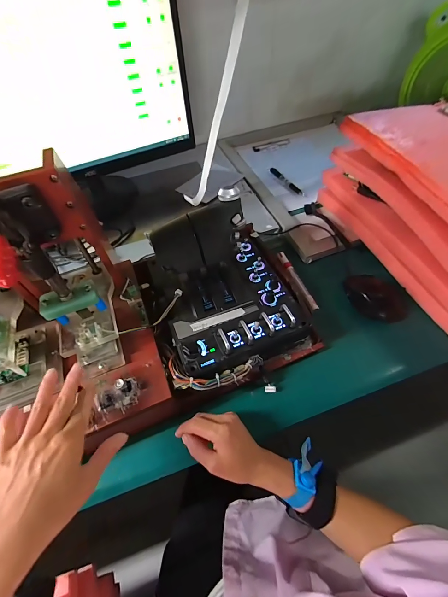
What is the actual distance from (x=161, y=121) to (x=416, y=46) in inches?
28.51

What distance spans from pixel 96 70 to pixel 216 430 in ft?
2.146

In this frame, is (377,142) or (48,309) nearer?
(48,309)

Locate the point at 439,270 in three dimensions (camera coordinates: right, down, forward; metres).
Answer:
(0.314, -0.041, 0.395)

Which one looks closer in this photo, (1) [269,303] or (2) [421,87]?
(1) [269,303]

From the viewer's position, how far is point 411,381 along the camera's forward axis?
1.196m

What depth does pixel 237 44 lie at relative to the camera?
0.297 m

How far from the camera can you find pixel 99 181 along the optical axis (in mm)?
643

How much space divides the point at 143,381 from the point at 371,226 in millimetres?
462

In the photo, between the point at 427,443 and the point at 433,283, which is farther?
the point at 427,443

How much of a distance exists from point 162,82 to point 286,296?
0.490 meters

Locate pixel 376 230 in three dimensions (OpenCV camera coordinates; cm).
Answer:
(27.2, -12.1, 48.3)

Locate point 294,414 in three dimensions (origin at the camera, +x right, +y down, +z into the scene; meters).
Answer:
(0.165, 0.273, 0.638)

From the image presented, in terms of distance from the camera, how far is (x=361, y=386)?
531mm

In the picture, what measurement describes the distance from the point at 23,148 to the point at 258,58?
632 millimetres

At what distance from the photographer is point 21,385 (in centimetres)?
31.3

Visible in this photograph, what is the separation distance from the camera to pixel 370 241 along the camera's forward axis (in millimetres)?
503

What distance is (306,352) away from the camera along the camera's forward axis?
40.7 cm

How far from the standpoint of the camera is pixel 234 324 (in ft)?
1.235

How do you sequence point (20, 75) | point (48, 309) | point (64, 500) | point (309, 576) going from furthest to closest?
point (20, 75) > point (309, 576) > point (48, 309) > point (64, 500)

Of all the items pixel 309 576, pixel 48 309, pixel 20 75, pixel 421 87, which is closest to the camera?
pixel 48 309

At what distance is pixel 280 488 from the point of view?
1.011ft

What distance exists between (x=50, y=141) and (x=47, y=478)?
664mm
